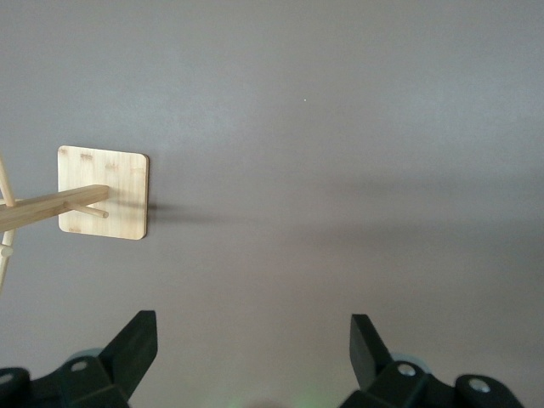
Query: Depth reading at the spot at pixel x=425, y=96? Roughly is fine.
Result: 57 centimeters.
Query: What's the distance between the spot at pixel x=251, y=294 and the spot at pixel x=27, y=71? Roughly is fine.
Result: 57 centimeters.
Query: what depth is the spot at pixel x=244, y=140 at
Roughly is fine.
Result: 59 centimeters.
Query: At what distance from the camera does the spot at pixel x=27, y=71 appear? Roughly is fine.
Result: 57 centimeters.
